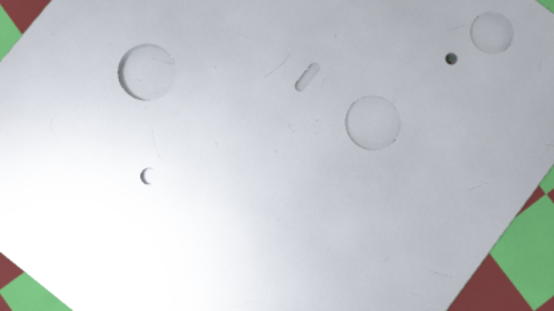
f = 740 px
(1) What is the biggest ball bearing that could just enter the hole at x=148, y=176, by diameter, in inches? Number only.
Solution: 0.3
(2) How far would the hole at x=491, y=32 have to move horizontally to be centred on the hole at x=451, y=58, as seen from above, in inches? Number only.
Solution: 0.8
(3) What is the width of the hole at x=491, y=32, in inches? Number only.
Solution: 0.7
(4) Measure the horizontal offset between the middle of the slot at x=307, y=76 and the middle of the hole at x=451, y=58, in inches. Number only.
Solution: 2.4
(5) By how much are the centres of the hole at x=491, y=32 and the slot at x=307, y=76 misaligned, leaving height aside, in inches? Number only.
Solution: 3.1
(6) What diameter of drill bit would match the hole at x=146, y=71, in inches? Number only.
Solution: 1.0
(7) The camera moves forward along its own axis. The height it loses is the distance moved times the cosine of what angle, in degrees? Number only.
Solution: 7
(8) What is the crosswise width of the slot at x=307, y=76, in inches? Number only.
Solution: 0.2
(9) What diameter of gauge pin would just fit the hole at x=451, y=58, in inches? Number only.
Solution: 0.2
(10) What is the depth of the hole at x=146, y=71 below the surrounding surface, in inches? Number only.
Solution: 0.2
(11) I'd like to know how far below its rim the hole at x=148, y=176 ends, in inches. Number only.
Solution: 0.2
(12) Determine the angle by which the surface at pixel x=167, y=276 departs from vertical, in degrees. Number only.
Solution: 90
